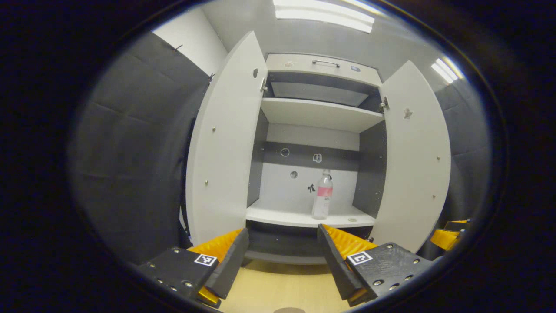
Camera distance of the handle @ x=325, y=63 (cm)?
40.3
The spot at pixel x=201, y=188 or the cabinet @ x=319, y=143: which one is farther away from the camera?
cabinet @ x=319, y=143
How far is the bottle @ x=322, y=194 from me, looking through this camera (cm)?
42.4
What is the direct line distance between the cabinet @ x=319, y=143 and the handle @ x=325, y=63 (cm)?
42.8
